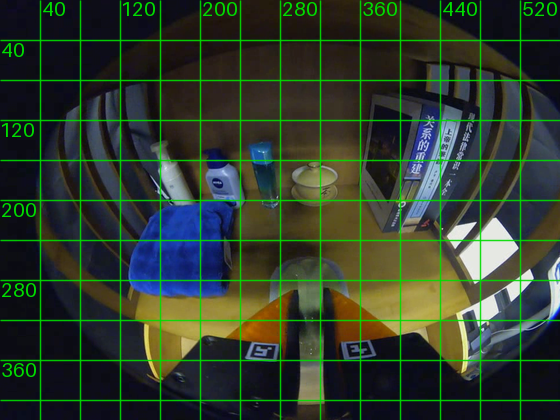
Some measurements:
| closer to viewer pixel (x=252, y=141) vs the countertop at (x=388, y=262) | The countertop at (x=388, y=262) |
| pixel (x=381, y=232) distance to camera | 29.5 centimeters |
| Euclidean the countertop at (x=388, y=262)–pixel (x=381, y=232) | 6.9 centimeters |
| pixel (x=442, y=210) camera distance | 24.3 centimeters |
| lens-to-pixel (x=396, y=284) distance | 21.3 centimeters |
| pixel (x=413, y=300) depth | 18.6 centimeters |
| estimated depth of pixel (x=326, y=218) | 34.1 centimeters |
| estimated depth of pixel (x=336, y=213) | 34.7 centimeters |
